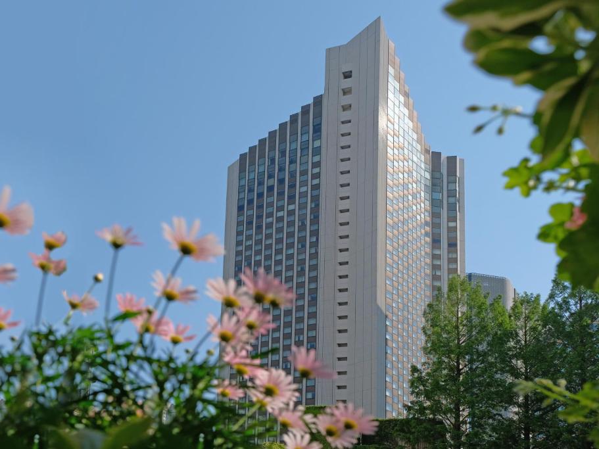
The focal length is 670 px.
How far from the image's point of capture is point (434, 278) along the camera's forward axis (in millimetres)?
42564

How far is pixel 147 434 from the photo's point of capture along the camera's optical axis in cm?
89

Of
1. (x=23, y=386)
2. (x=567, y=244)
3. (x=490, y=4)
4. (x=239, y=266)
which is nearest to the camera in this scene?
(x=490, y=4)

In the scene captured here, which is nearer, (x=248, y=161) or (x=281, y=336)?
(x=281, y=336)

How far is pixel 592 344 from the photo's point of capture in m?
17.1

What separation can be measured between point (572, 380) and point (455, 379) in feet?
9.30

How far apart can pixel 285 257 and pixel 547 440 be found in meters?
24.6

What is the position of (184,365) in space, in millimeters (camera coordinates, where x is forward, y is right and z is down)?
(1128, -193, 237)

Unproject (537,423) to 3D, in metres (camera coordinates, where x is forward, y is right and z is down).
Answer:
(16.61, 5.86, 4.90)

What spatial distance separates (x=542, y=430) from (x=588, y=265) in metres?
17.8

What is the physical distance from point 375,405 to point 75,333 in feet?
107

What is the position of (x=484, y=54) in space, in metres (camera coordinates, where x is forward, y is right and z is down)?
(0.55, 0.15, -0.14)

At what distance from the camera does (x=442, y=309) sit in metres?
18.9

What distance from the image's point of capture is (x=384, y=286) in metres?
34.9

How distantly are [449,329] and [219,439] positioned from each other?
1775 centimetres

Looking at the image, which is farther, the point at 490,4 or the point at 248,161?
the point at 248,161

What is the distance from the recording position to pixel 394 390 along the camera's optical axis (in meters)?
34.1

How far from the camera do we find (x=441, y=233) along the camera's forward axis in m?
43.4

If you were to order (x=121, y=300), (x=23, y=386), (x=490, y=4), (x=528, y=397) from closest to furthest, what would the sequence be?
(x=490, y=4), (x=23, y=386), (x=121, y=300), (x=528, y=397)

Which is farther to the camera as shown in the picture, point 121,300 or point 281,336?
point 281,336

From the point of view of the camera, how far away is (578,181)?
1230 millimetres

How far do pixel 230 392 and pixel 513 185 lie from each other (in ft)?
2.19

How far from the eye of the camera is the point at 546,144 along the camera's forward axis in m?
0.58
